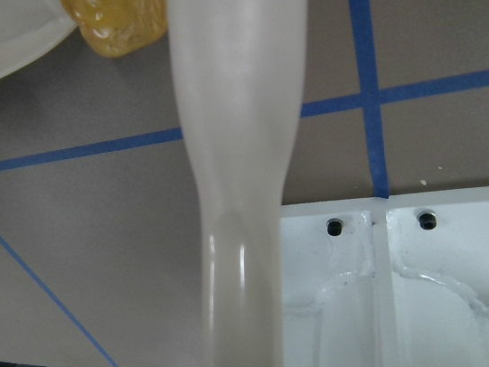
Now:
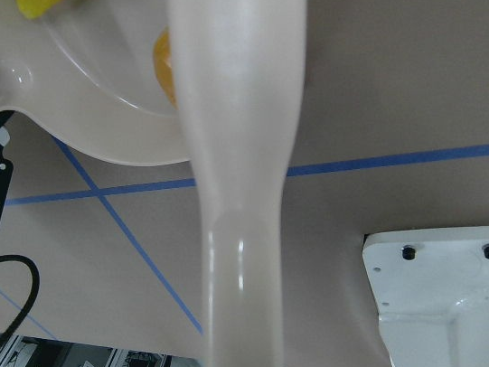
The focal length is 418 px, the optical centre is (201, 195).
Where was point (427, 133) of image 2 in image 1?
hidden
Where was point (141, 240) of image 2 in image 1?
[3, 233]
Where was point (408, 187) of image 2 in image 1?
hidden
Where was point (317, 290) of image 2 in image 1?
[190, 284]
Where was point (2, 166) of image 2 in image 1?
out of view
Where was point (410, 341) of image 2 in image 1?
hidden
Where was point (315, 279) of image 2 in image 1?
[184, 271]
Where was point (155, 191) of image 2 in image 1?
[0, 172]
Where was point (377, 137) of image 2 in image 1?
hidden
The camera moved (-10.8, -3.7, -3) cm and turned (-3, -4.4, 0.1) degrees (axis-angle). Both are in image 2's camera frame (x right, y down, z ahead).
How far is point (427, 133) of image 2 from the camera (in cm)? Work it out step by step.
Match in image 1: hidden, so can't triangulate
Estimated depth ≈ 29.2 cm
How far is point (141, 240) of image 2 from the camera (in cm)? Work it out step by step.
Match in image 1: (3, 233)
Lens distortion: small
Without the rotation = (3, 233) rotated by (3, 4.4, -0.1) degrees = (42, 210)
Parallax in x = 42 − 141 = -99 px
Pixels from centre = 42 − 201 = -159 px
Depth = (focal length × move right − pixels from centre × move ahead) ÷ parallax = (418 × (-10.8) − (-159) × (-3)) ÷ (-99) = (-4514.4 − 477) ÷ (-99) = -4991.4 ÷ (-99) = 50.4 cm
